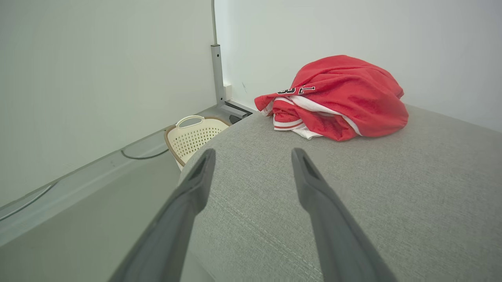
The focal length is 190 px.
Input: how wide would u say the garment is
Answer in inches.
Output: Approximately 10.5 inches.
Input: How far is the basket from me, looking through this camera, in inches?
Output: Looks like 32.5 inches.
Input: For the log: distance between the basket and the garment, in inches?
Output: Around 25.7 inches.
